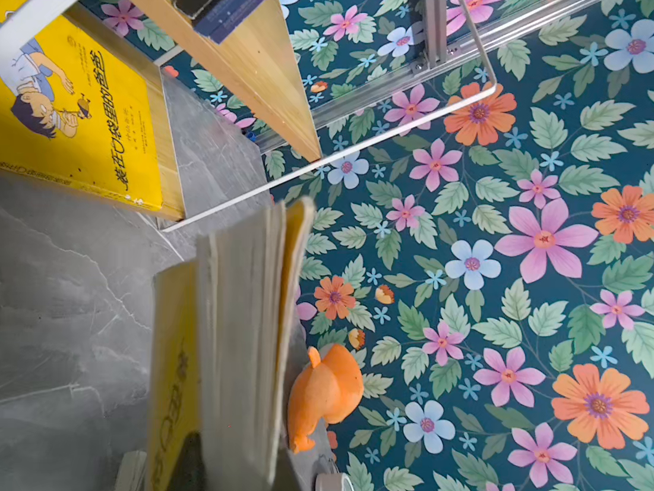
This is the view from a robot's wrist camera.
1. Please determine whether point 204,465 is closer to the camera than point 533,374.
Yes.
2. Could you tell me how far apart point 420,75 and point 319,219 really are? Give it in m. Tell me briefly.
In the real scene, point 420,75 and point 319,219 are separated by 0.342 meters, point to point.
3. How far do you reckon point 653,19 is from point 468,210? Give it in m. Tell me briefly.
The actual distance between point 653,19 and point 468,210 is close to 0.398 meters.
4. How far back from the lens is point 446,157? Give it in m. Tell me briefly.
From the viewpoint of this photo, point 446,157 is 0.853 meters away.
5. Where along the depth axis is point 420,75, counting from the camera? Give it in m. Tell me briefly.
The z-distance from the camera to point 420,75 is 0.858 meters.
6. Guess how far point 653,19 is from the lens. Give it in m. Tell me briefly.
Seen from the camera, point 653,19 lies at a depth of 0.789 meters.
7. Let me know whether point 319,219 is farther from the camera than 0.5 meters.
Yes.
